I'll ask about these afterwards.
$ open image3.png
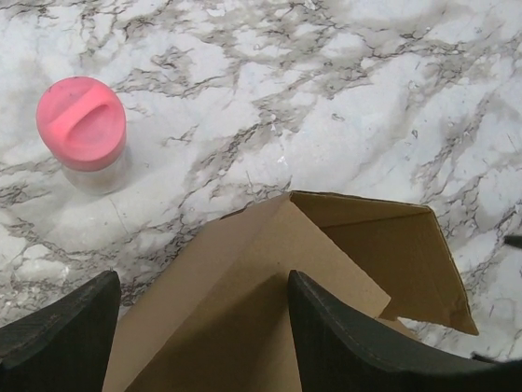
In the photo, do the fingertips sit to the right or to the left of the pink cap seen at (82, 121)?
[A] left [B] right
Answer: [B]
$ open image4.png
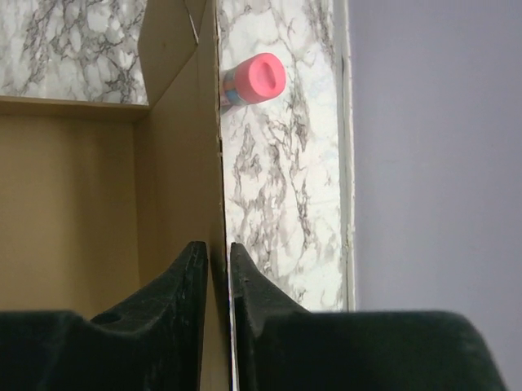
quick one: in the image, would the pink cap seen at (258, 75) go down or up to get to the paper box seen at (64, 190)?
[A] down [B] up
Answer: [A]
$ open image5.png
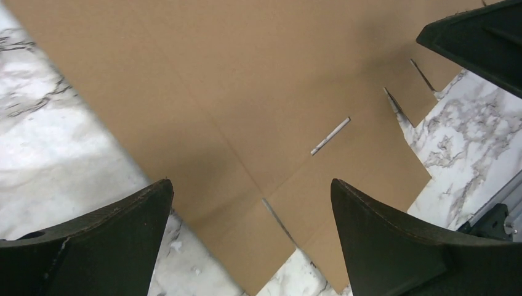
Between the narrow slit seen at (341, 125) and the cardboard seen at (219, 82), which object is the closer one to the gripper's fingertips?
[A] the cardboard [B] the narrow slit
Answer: [A]
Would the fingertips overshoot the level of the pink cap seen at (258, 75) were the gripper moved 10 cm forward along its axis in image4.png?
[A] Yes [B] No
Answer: [B]
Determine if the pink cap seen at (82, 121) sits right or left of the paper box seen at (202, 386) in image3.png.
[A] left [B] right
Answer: [A]
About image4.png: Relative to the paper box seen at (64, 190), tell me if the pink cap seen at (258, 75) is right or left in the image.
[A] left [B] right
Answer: [B]
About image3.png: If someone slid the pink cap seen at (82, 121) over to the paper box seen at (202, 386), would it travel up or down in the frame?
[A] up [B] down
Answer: [B]
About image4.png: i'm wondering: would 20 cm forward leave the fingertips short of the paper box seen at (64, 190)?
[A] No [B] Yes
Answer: [A]
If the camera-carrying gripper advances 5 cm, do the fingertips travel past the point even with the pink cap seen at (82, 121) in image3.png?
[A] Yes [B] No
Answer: [B]
